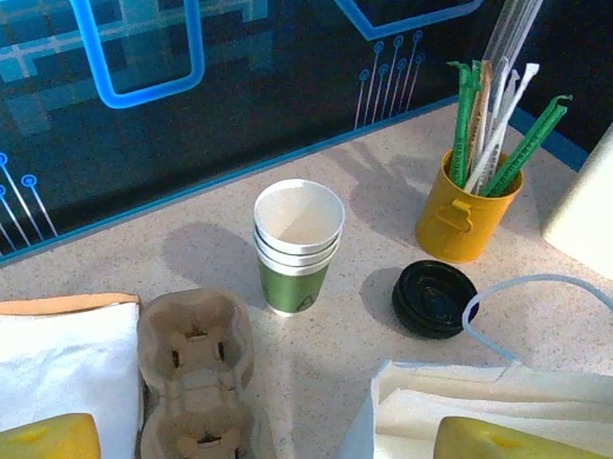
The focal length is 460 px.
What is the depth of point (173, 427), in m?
0.395
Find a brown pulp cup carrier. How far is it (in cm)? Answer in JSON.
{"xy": [207, 448], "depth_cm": 40.6}
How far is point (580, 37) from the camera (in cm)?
67.9
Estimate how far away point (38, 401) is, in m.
0.437
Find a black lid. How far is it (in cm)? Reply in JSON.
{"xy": [432, 293], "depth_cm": 52.5}
